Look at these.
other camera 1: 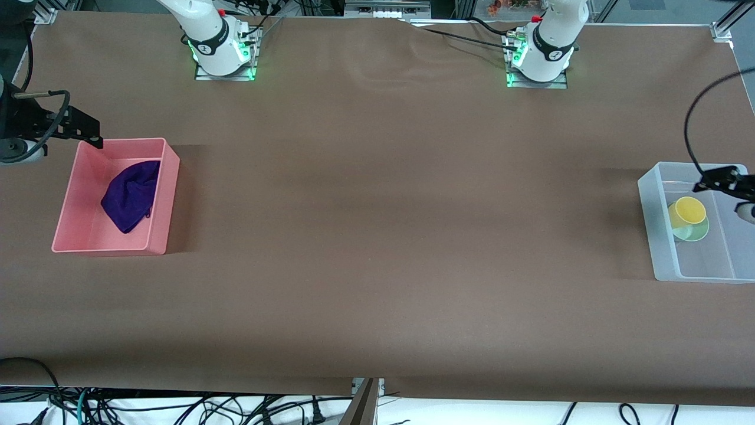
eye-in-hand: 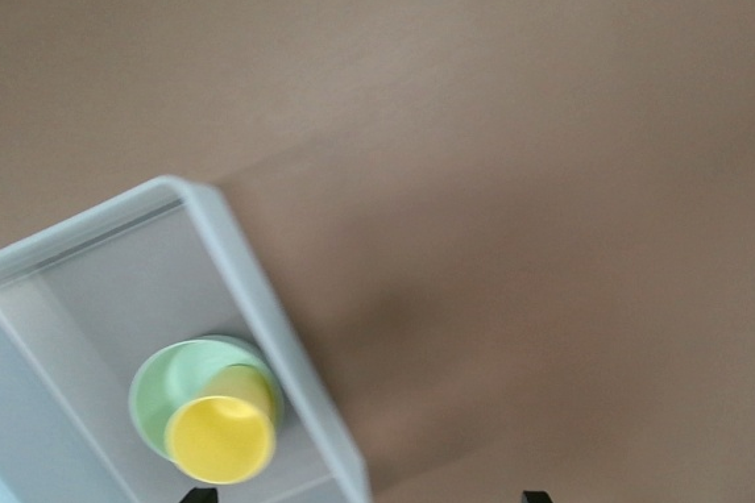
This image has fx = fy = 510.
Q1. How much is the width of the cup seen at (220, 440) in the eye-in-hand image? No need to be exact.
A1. 86mm

